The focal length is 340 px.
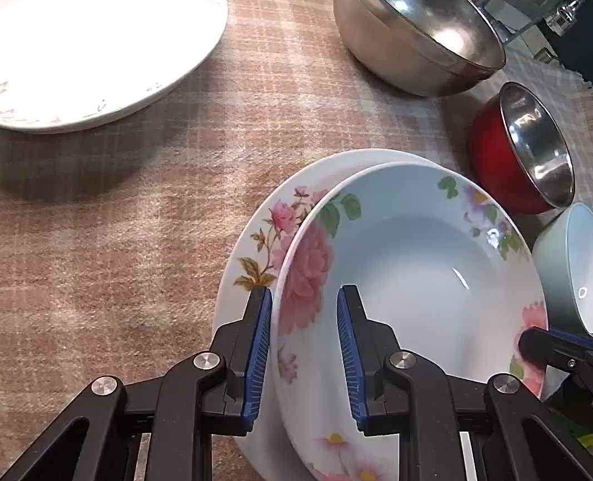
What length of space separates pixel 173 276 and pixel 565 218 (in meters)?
0.253

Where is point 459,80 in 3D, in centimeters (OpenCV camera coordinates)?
(10.9, -10.5, 19.1)

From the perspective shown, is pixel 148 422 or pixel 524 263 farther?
pixel 524 263

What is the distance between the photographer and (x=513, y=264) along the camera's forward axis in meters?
0.182

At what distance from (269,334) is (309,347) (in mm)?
28

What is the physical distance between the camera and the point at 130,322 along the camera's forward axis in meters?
0.138

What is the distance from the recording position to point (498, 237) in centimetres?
18.2

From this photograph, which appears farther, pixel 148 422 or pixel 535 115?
pixel 535 115

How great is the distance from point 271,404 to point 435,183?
0.135 meters

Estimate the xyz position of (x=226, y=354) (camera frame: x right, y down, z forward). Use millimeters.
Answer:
(-18, 30, 85)

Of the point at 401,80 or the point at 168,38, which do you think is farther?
the point at 401,80

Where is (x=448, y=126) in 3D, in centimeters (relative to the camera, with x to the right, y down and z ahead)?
(12.5, -9.1, 24.9)

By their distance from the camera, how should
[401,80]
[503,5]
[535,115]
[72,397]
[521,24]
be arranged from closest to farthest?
1. [72,397]
2. [401,80]
3. [535,115]
4. [503,5]
5. [521,24]

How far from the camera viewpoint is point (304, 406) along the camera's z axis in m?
0.118

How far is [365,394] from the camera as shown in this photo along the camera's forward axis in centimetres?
7.5

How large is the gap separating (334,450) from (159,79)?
201 mm

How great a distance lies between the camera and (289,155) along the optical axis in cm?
19.0

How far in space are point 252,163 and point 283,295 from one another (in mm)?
87

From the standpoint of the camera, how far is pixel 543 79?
402 mm

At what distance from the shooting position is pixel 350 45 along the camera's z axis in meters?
0.209

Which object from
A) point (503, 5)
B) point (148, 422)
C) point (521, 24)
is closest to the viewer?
point (148, 422)

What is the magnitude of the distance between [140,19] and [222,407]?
0.775 feet

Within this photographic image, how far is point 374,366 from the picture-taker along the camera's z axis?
3.13 inches
